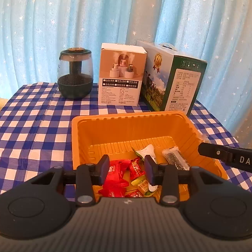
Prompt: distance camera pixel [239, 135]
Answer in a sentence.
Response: The camera is 96.6 centimeters from pixel [239, 135].

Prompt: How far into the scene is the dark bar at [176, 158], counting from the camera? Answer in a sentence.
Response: The dark bar at [176, 158] sits about 30.2 centimeters away.

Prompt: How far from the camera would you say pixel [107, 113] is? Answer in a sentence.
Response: It's about 43.5 centimeters away.

